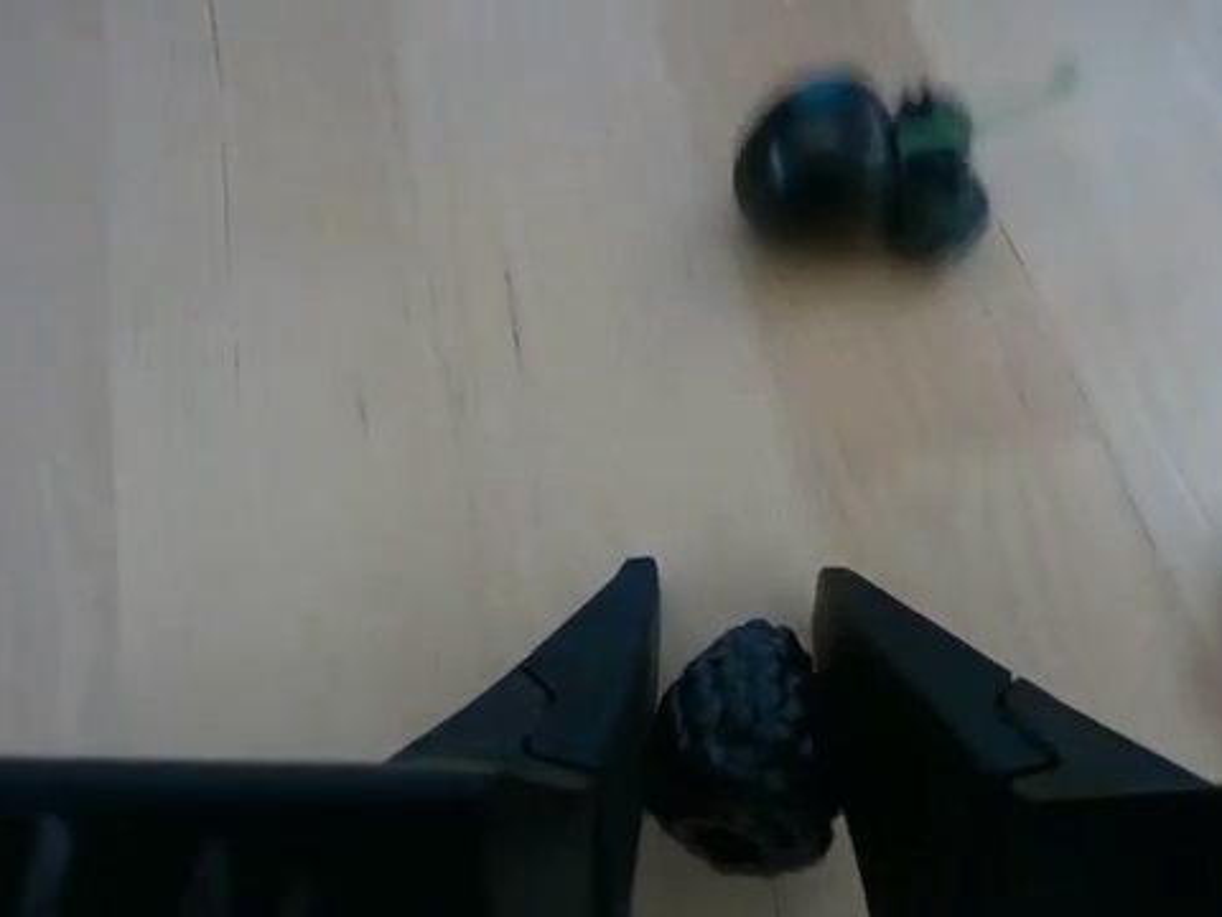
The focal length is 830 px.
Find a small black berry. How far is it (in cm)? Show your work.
Location: (729, 739)
Edge pixels: (649, 769), (816, 737)
Span in the image = √((816 − 649)² + (769 − 737)²) = 170 px
True span ≈ 1.7 cm
Depth = focal length × true span ÷ span in the image = 830 × 1.7 ÷ 170 = 8.3 cm
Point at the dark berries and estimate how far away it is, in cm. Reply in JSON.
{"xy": [854, 166], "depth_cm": 11.3}
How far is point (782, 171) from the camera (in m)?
0.113
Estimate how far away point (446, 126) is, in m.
0.129
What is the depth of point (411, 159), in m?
0.127
